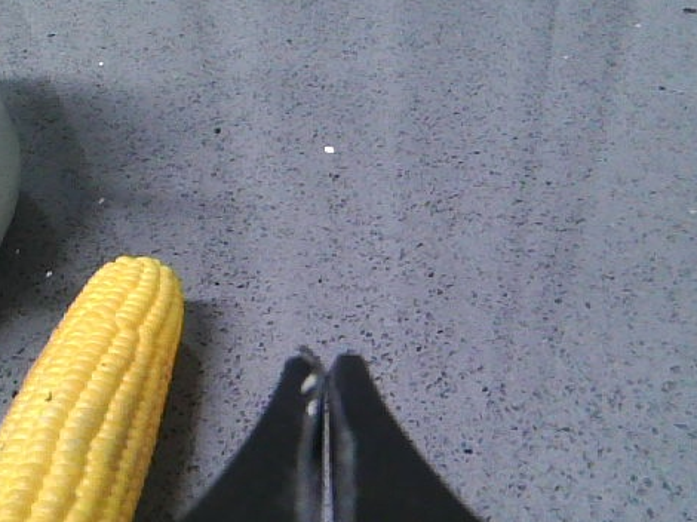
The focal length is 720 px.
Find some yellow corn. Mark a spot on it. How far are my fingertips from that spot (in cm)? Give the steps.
Where the fingertips would meet: pixel (327, 407), depth ≈ 11.7 cm
Yellow corn: pixel (45, 506), depth ≈ 19.5 cm
Ahead = object depth - fingertip depth = 19.5 - 11.7 = 7.8 cm
Right of the fingertips ≈ -7.5 cm
Down from the fingertips ≈ 4.7 cm
Straight-line distance = sqrt(ahead^2 + right^2 + down^2) = sqrt(7.8^2 + (-7.5)^2 + 4.7^2) = 11.8 cm
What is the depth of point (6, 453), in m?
0.207
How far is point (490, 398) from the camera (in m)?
0.268
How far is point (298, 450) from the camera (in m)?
0.085
